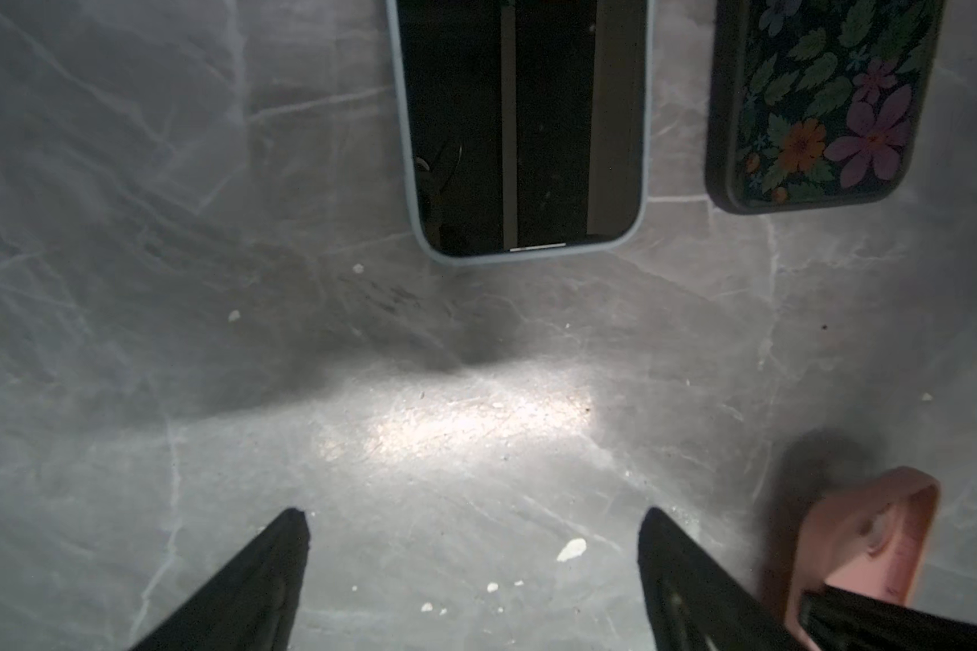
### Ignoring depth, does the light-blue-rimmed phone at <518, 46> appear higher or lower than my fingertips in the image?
The light-blue-rimmed phone at <518, 46> is higher in the image.

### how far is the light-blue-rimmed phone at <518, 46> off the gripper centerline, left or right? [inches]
That's 0.5 in to the right.

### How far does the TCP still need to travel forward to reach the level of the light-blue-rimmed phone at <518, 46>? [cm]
6.6 cm forward.

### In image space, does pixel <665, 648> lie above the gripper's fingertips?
No.

